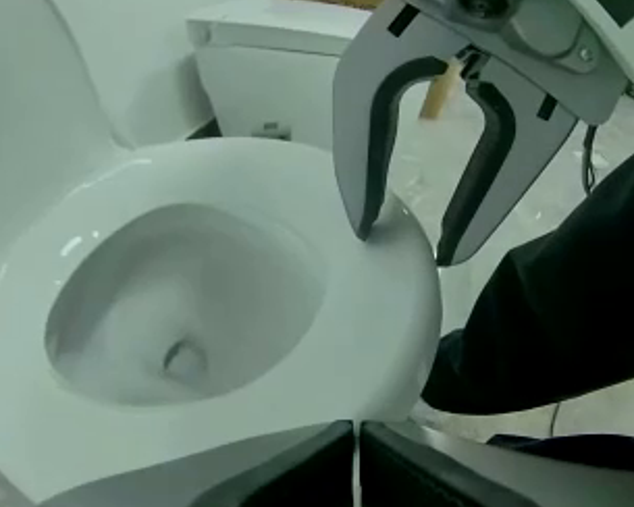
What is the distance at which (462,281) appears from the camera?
0.79 m

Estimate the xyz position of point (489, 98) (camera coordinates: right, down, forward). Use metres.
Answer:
(0.069, -0.065, 0.111)

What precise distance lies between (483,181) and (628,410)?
91.5cm

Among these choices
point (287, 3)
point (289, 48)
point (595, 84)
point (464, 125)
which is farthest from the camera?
point (464, 125)

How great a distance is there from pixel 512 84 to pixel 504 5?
0.100 feet

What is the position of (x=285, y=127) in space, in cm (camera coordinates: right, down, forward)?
(-5.5, -21.4, 51.9)

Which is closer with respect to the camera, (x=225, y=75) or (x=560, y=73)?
(x=560, y=73)

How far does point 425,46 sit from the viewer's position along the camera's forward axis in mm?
109

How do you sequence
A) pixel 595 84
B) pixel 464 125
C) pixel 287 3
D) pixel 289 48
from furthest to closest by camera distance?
pixel 464 125
pixel 287 3
pixel 289 48
pixel 595 84

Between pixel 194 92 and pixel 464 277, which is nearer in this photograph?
pixel 464 277

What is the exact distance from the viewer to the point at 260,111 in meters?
0.88

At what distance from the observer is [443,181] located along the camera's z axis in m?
1.05

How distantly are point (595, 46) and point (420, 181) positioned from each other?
3.330 ft

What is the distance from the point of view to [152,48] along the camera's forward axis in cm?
78.5

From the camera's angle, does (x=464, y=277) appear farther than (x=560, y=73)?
Yes

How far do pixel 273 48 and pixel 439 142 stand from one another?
0.79 m

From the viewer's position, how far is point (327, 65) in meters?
0.69

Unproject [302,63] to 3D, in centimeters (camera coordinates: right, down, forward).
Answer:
(-4.3, -46.3, 70.8)

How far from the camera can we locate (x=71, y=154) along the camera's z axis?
0.37 meters

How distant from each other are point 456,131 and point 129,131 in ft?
4.07

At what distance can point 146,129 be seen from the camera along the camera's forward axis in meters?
0.89

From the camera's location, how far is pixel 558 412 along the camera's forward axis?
54.6 cm

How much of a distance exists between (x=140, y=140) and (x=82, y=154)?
57.0cm
